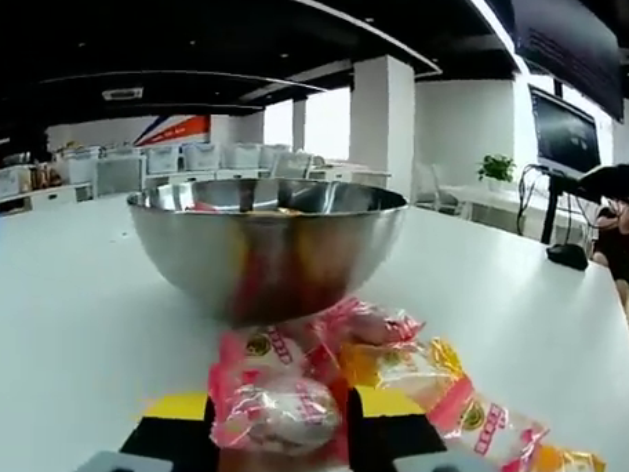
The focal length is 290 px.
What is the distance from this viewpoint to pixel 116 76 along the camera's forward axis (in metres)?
3.926

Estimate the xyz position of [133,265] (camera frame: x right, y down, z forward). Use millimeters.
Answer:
(-198, 31, 273)

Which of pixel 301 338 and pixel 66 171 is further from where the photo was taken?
pixel 66 171

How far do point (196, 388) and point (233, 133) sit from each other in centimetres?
719.8

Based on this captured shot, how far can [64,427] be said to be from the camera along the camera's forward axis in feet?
0.244

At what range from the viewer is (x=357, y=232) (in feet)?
0.447

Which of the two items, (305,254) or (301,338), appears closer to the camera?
(305,254)

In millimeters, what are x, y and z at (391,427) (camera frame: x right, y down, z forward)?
(24, 56, 70)

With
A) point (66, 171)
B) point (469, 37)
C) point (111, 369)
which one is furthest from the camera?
point (469, 37)

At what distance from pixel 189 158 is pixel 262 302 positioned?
2367mm

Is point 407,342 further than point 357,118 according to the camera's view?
No

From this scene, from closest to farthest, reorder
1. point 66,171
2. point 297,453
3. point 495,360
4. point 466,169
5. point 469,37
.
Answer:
point 297,453
point 495,360
point 66,171
point 469,37
point 466,169

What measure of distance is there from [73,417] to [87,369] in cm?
4.0

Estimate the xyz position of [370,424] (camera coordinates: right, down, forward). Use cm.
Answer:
(1.8, 5.5, 7.3)

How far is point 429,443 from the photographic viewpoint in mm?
60

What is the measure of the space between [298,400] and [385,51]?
189.06 inches

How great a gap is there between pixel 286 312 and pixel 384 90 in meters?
4.430

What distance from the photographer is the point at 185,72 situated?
13.785ft

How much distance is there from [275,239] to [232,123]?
285.36 inches

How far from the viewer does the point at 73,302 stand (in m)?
0.182

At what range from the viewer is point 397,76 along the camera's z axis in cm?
385.1

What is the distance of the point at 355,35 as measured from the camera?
3309mm

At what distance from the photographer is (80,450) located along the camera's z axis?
67 mm
